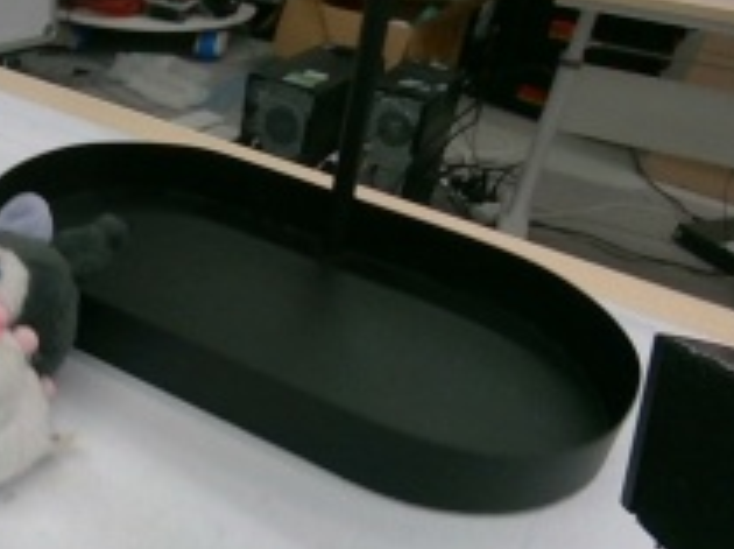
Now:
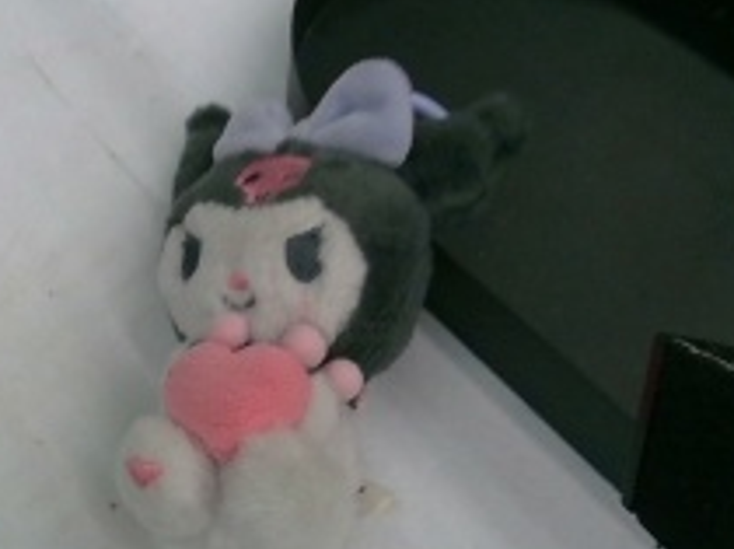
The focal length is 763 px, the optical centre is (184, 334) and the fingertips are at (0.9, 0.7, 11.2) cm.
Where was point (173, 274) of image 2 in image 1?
out of view
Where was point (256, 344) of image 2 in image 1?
out of view
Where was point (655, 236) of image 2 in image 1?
[230, 303]
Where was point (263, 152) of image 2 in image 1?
out of view
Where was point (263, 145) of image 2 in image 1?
out of view
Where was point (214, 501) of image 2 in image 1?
out of view
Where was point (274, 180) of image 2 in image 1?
out of view
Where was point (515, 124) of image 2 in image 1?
[117, 227]
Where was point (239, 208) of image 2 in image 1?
out of view
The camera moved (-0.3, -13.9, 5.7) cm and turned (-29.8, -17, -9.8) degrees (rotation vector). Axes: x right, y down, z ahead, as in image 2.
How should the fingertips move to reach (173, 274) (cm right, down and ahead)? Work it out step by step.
Same point in image 1: out of view, so can't triangulate
Depth: about 17.9 cm
Right of the camera = (x - centre x) * depth / focal length = (173 - 184) * 17.9 / 763 = -0.3 cm
Down from the camera = (y - centre y) * depth / focal length = (274 - 334) * 17.9 / 763 = -1.4 cm
From the fingertips = (right, down, depth) - fingertips = (-0.3, -1.4, 17.9) - (0.9, 0.7, 11.2) = (-1.2, -2.1, 6.7) cm
Would closing now pinch that exact spot? no
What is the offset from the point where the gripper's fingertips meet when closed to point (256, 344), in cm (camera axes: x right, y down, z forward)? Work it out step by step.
Same point in image 1: out of view, so can't triangulate
Depth: about 15.9 cm
Right of the camera = (x - centre x) * depth / focal length = (256 - 184) * 15.9 / 763 = 1.5 cm
Down from the camera = (y - centre y) * depth / focal length = (344 - 334) * 15.9 / 763 = 0.2 cm
From the fingertips = (right, down, depth) - fingertips = (1.5, 0.2, 15.9) - (0.9, 0.7, 11.2) = (0.6, -0.5, 4.7) cm
Would closing now pinch that exact spot? no
